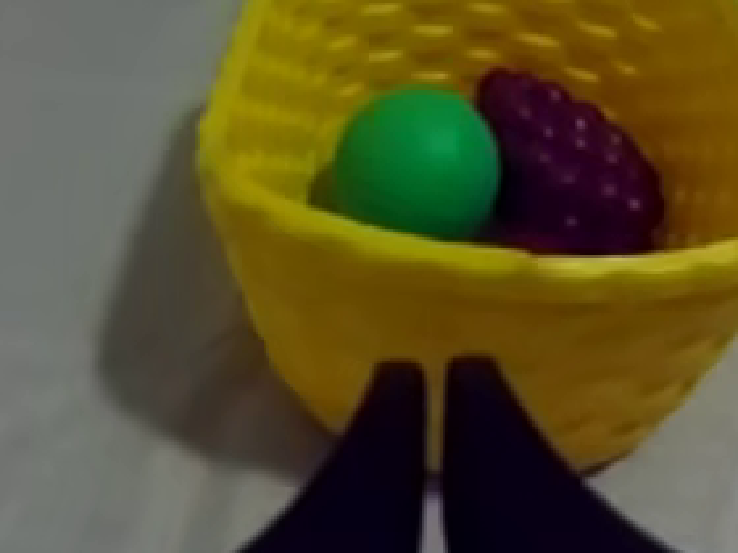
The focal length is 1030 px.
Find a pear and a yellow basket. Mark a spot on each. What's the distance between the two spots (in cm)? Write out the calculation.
Pear: pixel (412, 156), depth ≈ 35.6 cm
Yellow basket: pixel (581, 338), depth ≈ 25.6 cm
Difference across the image ≈ 6.3 cm
Depth difference = 35.6 - 25.6 = 10.0 cm
Total distance = √(difference across the image² + depth difference²) = √(6.3² + 10.0²) = 11.8 cm
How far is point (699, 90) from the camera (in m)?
0.390
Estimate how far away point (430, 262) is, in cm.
24.3
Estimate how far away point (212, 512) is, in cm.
30.3
